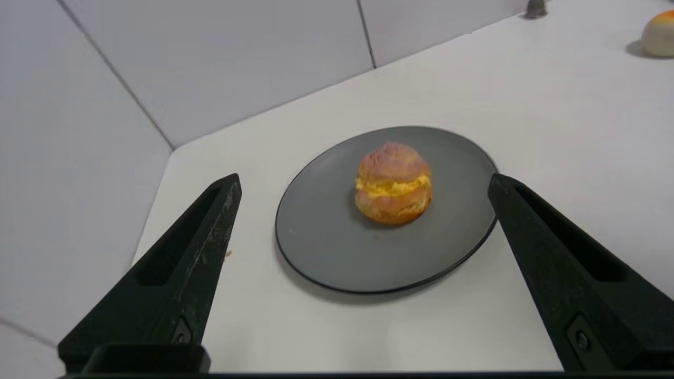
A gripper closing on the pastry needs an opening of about 7 centimeters.
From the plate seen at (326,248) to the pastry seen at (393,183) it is 9 centimeters.
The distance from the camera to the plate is 32 centimeters.
